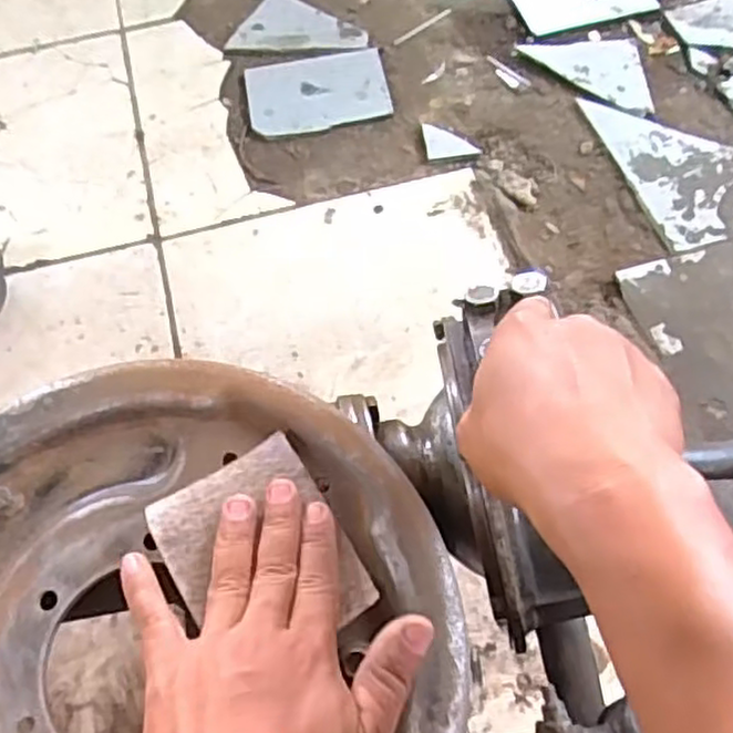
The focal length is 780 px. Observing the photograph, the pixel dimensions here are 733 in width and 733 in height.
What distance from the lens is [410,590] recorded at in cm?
36.9

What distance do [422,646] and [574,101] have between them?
0.824m

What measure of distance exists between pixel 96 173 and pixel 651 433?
87.1 centimetres

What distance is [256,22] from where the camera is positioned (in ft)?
3.486

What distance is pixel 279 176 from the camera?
96.2 centimetres

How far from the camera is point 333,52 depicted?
103.7 centimetres

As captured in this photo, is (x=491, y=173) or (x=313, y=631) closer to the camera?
(x=313, y=631)

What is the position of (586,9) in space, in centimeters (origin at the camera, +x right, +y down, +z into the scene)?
(29.5, -47.9, 104.1)

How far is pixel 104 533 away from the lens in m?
0.397

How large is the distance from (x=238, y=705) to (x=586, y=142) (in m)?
0.831

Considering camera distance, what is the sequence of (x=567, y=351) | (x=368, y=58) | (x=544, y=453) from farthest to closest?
(x=368, y=58) > (x=567, y=351) > (x=544, y=453)

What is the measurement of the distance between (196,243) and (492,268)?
1.147 ft

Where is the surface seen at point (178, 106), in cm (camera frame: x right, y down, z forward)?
(-24.4, -33.7, 100.9)

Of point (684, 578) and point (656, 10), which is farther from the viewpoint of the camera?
point (656, 10)

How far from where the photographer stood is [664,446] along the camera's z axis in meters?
0.264

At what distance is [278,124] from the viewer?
984mm

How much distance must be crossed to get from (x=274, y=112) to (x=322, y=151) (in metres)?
0.087

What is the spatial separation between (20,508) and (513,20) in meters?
0.929

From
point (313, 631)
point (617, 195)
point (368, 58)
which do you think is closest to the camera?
point (313, 631)

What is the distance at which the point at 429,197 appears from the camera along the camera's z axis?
0.939 m

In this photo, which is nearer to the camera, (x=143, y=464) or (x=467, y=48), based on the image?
(x=143, y=464)

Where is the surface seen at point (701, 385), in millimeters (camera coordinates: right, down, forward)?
(345, 20, 801)

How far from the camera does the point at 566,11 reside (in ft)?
3.427
